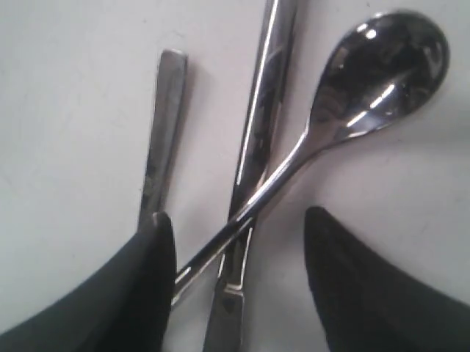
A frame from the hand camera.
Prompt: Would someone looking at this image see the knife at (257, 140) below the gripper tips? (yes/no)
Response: No.

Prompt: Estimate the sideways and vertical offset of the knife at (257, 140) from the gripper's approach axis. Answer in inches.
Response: right 0.3 / up 1.4

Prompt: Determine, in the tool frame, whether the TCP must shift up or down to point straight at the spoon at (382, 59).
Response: up

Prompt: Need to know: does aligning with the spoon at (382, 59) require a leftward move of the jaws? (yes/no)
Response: No.

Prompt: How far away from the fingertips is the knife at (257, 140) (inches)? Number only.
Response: 1.6

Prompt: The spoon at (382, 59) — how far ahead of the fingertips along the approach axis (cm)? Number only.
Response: 1.3

